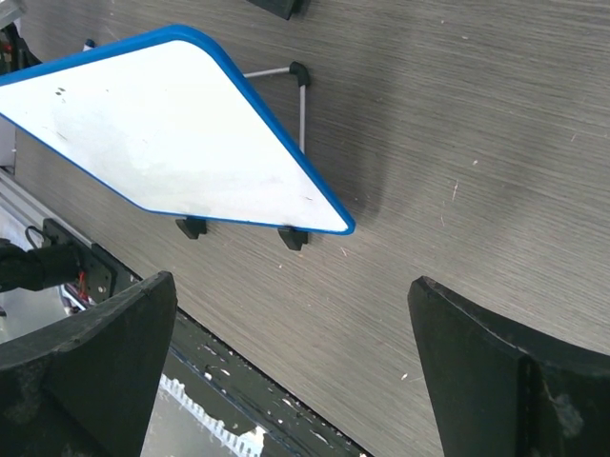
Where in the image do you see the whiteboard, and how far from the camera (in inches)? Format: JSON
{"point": [158, 134], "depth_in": 11.7}
